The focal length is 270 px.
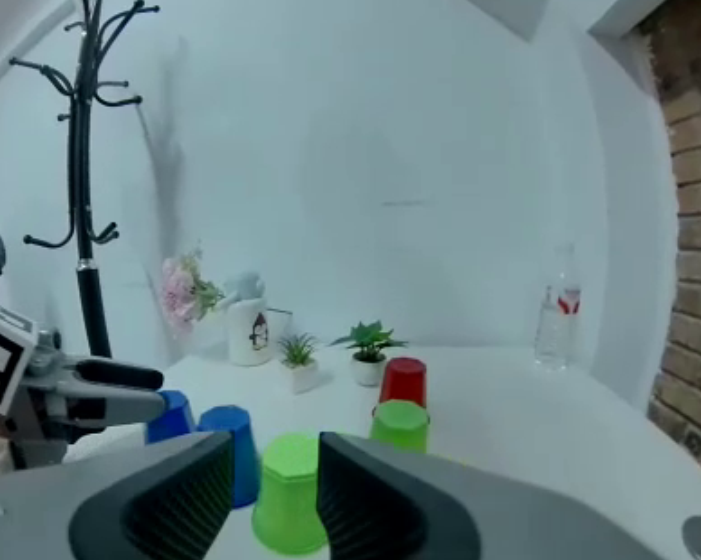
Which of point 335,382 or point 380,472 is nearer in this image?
point 380,472

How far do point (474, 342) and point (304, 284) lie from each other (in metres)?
0.398

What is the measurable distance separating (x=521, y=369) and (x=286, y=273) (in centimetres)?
50.6

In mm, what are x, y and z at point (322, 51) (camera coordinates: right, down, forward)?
(-34, -531, 544)

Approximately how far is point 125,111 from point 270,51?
465mm

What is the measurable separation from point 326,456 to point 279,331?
54.6 cm

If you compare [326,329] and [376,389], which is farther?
[326,329]

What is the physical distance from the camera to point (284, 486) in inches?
5.89

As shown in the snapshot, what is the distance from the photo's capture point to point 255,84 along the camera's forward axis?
557mm

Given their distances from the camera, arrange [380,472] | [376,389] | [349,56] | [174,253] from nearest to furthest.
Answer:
1. [380,472]
2. [376,389]
3. [349,56]
4. [174,253]

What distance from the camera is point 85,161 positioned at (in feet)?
1.232

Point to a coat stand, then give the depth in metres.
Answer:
(80, 172), 0.369 metres

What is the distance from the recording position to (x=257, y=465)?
20.4cm

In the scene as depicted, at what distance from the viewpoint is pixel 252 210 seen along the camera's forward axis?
59.2cm

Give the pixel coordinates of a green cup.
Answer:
[289,492]

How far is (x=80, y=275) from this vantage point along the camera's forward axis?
15.23 inches

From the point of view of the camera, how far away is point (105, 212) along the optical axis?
23.62 inches

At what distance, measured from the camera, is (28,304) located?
25.91 inches

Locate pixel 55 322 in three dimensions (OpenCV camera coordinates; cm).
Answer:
(-112.0, 15.0, 65.6)
